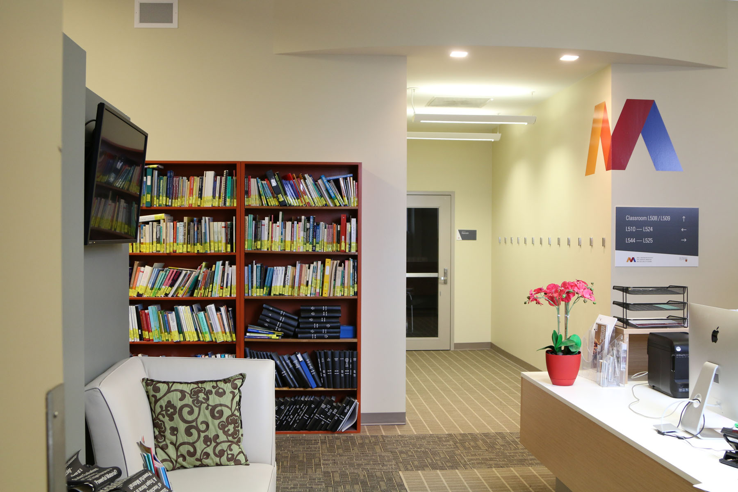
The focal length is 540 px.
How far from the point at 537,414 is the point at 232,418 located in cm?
170

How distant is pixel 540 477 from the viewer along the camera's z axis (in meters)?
3.73

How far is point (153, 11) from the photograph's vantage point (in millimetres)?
4711

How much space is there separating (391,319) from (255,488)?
2.57 meters

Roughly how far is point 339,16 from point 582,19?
2.10m

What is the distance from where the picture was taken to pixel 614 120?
16.3 ft

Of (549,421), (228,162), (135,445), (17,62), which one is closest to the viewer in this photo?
(17,62)

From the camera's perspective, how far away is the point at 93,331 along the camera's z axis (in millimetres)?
2572

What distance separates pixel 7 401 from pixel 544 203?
651 cm

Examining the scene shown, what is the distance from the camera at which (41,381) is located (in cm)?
51

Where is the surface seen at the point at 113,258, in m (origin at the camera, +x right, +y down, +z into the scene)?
(-1.33, 0.06, 2.81)

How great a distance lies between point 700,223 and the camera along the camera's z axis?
498cm

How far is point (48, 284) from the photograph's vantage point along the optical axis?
516 millimetres

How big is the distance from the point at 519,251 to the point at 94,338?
5.76 meters

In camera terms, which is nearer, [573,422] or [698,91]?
[573,422]

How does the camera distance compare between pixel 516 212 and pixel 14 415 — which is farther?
pixel 516 212

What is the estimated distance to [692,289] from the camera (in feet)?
16.3

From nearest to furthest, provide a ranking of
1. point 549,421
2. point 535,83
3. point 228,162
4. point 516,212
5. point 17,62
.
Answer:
point 17,62 → point 549,421 → point 228,162 → point 535,83 → point 516,212

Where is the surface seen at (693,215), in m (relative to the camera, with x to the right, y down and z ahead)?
(3.00, -0.28, 4.97)

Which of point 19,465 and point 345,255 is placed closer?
point 19,465

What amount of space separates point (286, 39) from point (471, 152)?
445 cm

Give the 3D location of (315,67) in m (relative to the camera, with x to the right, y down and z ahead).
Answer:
(-0.48, -1.59, 4.80)

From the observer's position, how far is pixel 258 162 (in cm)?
457
